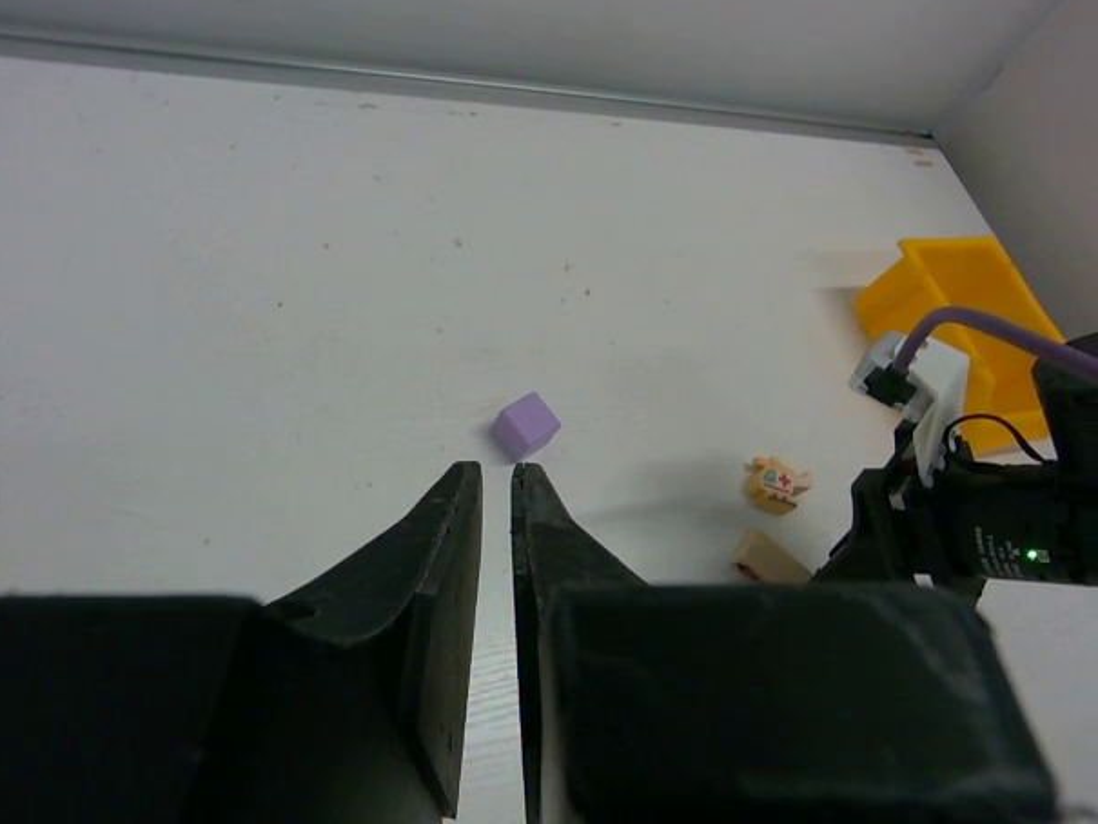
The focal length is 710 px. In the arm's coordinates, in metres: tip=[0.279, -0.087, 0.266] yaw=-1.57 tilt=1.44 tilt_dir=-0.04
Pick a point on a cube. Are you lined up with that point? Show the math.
Cube: at (527, 423)
Where the gripper would land if lowered straight down: (360, 686)
Gap right in the picture ~ 0.081 m
Gap up in the picture ~ 0.151 m
Picture right, in the arm's axes = (cos(yaw), sin(yaw)) = (cos(-1.57), sin(-1.57)) = (0.001, -1.000)
Picture up, in the arm's axes = (-sin(yaw), cos(yaw)) = (1.000, 0.001)
Move = gap right * picture right + gap up * picture up = 0.081 * (0.001, -1.000) + 0.151 * (1.000, 0.001) = (0.151, -0.081) m
Target = tip + move = (0.279, -0.087) + (0.151, -0.081) = (0.430, -0.168) m
Distance to move = sqrt(0.151**2 + (-0.081)**2) = 0.171 m
Lined up (within 0.02 m)? 0.171 >= 0.02, so no
